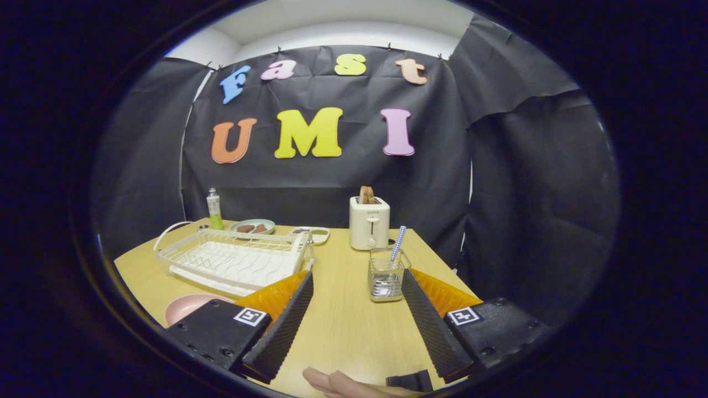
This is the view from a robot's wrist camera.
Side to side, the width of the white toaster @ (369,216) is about 0.13m.
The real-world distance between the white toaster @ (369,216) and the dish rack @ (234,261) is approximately 0.43m.
